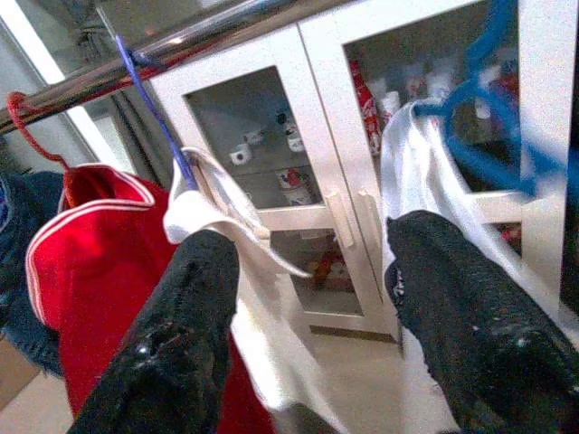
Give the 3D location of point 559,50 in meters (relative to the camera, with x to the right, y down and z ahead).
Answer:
(0.402, -0.242, 0.546)

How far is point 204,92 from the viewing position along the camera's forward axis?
845mm

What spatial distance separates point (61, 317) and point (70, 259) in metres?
0.052

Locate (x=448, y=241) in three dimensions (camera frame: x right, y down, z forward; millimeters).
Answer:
(34, 6, 79)

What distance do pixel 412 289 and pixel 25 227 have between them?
454 mm

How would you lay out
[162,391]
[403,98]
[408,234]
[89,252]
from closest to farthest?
[162,391], [408,234], [89,252], [403,98]

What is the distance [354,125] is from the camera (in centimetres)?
72.8

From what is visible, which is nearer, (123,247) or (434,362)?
(434,362)

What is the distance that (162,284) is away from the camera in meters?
0.077

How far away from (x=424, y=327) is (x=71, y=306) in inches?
12.67

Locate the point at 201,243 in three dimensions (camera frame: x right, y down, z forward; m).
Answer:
(-0.022, 0.008, 0.090)

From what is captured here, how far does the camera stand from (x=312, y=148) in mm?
792

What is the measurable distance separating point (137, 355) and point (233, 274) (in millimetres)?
37

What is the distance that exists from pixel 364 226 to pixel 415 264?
0.772m

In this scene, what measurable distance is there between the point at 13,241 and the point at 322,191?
0.593 metres

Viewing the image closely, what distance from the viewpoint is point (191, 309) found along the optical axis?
6.9 cm

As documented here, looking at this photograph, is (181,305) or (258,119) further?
(258,119)

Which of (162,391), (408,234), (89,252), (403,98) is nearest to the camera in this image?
(162,391)

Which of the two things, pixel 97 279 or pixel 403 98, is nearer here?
pixel 97 279

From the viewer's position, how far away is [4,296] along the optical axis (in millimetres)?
384

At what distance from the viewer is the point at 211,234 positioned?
95 mm

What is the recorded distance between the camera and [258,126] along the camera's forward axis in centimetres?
87.2

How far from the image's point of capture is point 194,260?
0.081 meters
